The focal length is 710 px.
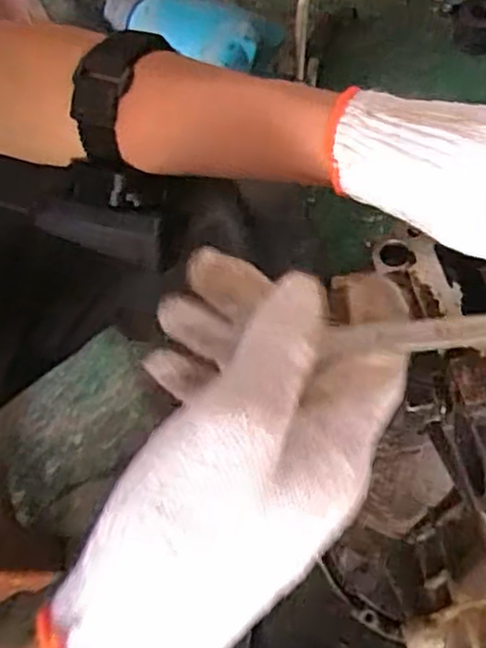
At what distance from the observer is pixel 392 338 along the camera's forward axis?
25.3 centimetres

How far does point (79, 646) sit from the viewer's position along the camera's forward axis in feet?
0.703

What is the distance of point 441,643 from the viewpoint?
527 millimetres

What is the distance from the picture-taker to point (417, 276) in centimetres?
31.2

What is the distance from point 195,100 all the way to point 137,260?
0.084 meters

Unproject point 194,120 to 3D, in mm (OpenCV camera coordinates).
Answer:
(-21, -90, 307)

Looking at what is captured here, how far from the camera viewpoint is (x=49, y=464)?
857mm

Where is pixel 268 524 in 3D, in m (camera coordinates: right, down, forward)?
(0.009, 0.054, 0.212)

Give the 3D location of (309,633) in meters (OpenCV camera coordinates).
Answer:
(0.072, 0.296, 0.757)

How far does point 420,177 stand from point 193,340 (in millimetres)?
103

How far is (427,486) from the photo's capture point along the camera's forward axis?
20.40 inches

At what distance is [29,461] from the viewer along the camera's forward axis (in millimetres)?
857

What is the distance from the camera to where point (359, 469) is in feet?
0.741

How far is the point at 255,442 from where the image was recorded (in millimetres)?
208
